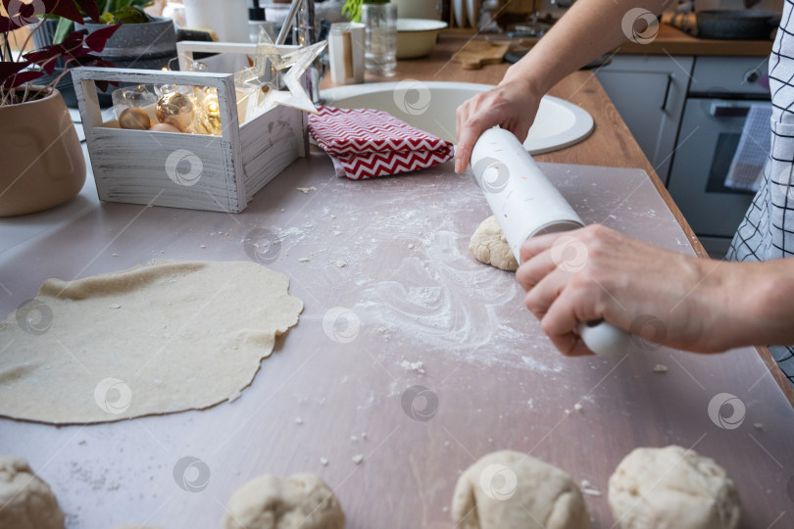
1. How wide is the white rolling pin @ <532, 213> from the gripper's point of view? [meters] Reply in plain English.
Approximately 0.071 m.
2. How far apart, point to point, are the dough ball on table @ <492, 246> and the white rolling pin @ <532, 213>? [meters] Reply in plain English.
About 0.136 m, straight-line.
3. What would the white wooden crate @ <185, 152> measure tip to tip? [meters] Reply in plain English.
Approximately 0.289 m.
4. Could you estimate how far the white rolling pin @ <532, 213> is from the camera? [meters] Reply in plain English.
I'd estimate 0.763 m.
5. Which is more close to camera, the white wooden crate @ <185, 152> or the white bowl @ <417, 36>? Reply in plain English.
Pretty sure it's the white wooden crate.
